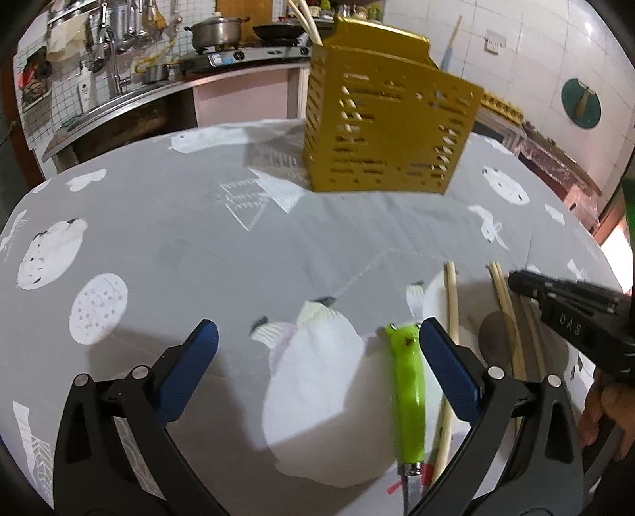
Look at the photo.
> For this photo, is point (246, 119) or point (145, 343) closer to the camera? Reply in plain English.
Point (145, 343) is closest.
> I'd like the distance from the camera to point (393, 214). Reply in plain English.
It's 0.205 metres away.
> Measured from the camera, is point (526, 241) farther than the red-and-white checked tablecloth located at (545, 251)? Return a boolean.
I don't see a red-and-white checked tablecloth.
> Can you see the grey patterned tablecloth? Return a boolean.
True
